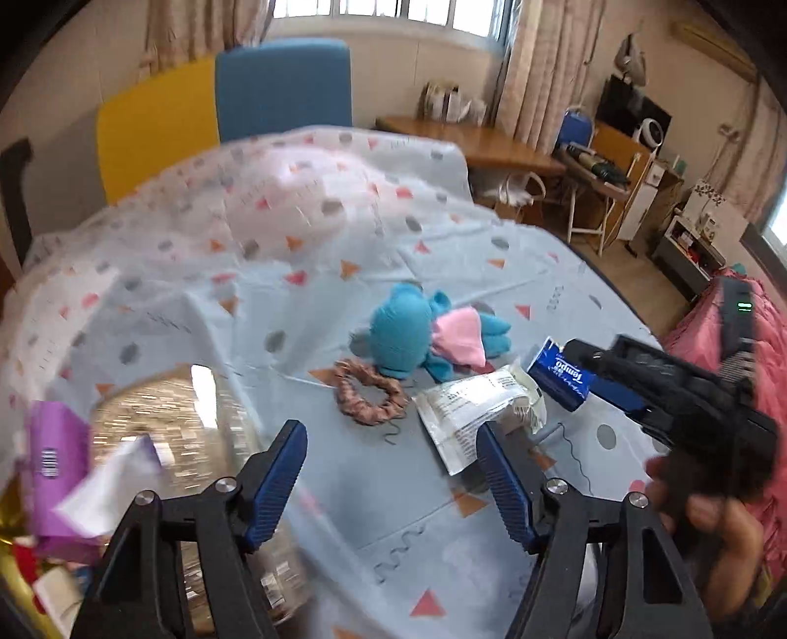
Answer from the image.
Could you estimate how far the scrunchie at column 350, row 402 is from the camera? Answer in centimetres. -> 26.5 centimetres
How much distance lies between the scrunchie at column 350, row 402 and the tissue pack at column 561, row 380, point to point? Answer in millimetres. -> 218 millimetres
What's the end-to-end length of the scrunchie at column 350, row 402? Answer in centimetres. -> 7.1 centimetres
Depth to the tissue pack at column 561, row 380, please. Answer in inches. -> 11.1 inches
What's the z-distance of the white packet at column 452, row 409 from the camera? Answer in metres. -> 0.261 metres
